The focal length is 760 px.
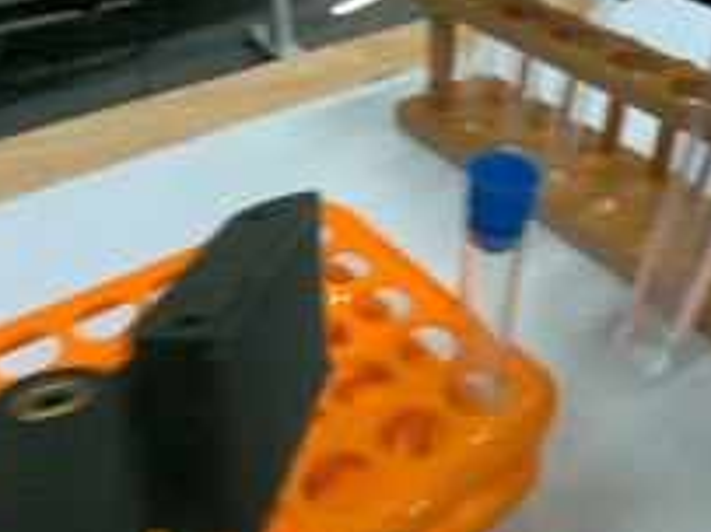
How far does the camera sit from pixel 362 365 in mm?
221

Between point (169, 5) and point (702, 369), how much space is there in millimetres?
2148

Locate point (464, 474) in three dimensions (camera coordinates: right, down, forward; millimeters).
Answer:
(28, 53, 194)

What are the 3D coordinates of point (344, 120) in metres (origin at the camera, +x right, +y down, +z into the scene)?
(-0.005, -0.081, 0.424)

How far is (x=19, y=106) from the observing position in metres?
1.754

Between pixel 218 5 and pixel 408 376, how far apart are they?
213.9 cm

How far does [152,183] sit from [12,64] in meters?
1.733

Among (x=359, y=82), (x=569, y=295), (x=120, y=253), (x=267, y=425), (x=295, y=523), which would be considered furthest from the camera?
(x=359, y=82)

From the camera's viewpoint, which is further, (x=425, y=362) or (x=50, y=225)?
(x=50, y=225)

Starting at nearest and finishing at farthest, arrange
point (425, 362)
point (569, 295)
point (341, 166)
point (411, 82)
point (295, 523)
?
point (295, 523) < point (425, 362) < point (569, 295) < point (341, 166) < point (411, 82)

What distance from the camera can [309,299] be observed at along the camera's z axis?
9.4cm

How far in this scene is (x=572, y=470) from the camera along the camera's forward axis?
0.243m

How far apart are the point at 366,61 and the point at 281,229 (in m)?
0.460

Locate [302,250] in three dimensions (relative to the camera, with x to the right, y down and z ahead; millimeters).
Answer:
(-6, -2, 91)

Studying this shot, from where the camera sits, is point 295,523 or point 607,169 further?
point 607,169

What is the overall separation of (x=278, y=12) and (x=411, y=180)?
5.198ft

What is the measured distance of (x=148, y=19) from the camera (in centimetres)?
210.7

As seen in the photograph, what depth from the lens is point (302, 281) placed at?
9.1 cm

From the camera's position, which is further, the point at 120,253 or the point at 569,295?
the point at 120,253

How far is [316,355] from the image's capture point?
0.097 metres

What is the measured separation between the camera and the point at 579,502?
234mm

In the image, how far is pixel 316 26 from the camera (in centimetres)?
207.9

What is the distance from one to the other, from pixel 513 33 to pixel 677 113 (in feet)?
0.281
